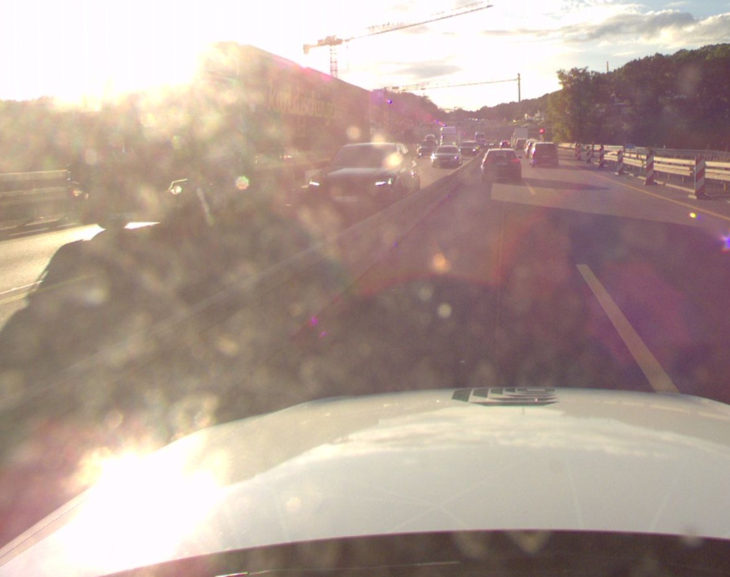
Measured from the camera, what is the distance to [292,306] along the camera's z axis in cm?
559

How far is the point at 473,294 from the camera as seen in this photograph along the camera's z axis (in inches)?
261

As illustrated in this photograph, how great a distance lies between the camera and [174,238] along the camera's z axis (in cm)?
1235

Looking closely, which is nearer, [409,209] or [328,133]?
[409,209]

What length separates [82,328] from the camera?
641 cm

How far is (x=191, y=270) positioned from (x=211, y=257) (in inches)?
37.0

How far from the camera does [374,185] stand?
1402cm

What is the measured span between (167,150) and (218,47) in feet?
11.5

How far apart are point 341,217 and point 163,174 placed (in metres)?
3.73

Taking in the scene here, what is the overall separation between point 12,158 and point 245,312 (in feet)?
83.8

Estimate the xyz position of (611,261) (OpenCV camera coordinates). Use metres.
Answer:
(3.28, -0.29, 8.05)

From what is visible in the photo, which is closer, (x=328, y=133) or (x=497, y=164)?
(x=328, y=133)

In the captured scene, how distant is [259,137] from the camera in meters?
15.4

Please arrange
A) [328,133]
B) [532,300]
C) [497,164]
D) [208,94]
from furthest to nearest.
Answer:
[497,164] → [328,133] → [208,94] → [532,300]

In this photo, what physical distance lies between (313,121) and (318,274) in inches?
543

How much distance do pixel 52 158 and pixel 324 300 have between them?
2571 cm

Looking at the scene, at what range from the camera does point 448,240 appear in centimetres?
1067

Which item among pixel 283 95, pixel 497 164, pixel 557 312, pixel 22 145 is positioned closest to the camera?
pixel 557 312

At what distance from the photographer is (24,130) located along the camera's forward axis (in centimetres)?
2933

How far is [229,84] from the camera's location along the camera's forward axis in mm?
13599

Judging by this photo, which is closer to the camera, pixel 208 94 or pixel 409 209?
pixel 409 209

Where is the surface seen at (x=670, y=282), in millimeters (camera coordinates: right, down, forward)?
(3429, -7, 6709)

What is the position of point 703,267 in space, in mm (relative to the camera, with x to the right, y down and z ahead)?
(4202, -181, 7313)
